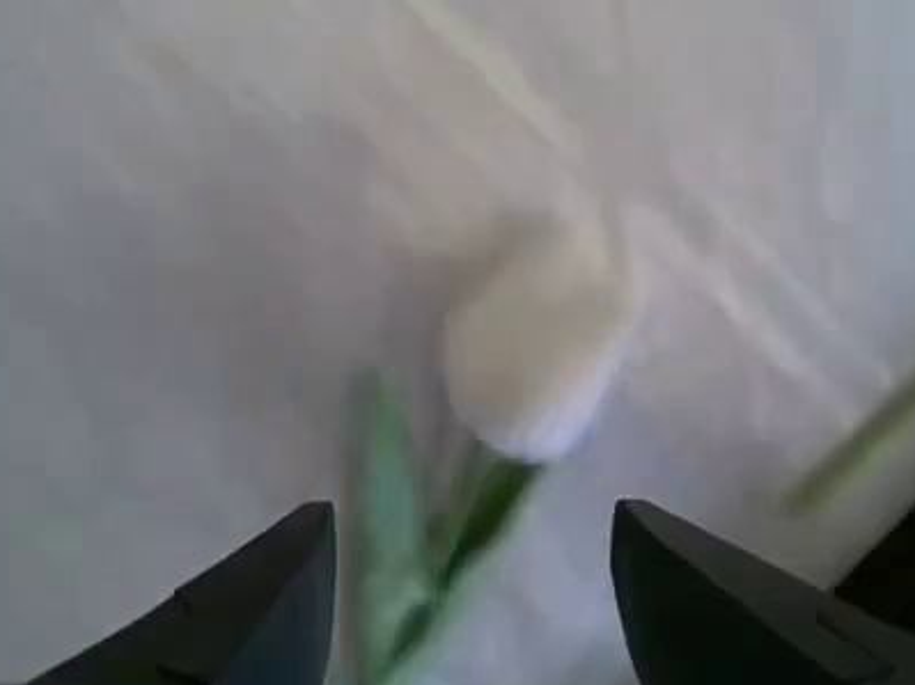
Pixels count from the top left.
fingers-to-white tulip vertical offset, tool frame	up: 1.2 centimeters
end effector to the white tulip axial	7.1 centimeters
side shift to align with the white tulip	right: 1.9 centimeters
